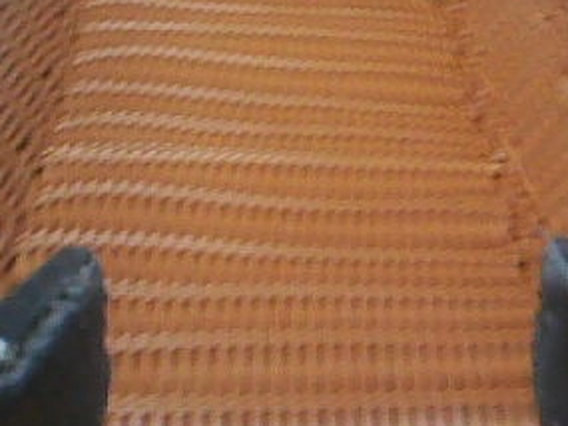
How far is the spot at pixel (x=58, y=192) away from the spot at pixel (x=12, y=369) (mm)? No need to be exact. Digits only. 264
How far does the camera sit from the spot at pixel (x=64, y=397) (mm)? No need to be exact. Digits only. 101
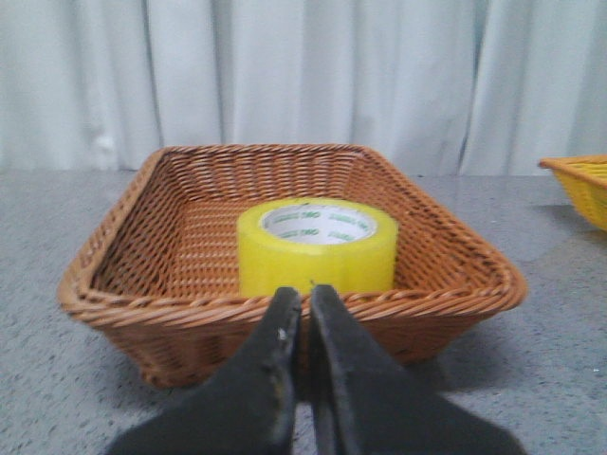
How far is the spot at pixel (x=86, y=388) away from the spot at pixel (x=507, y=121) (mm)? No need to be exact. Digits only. 632
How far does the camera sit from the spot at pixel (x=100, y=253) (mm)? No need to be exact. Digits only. 264
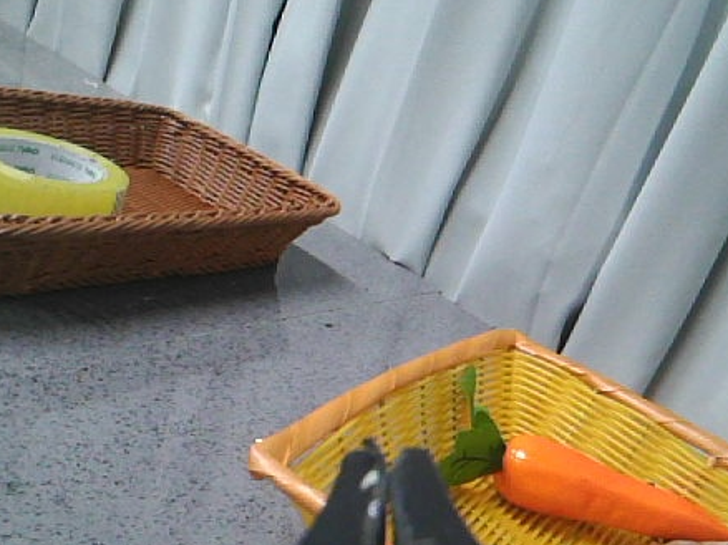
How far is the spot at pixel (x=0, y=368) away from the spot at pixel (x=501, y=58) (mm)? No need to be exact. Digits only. 504
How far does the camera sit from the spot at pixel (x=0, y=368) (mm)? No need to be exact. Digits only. 426
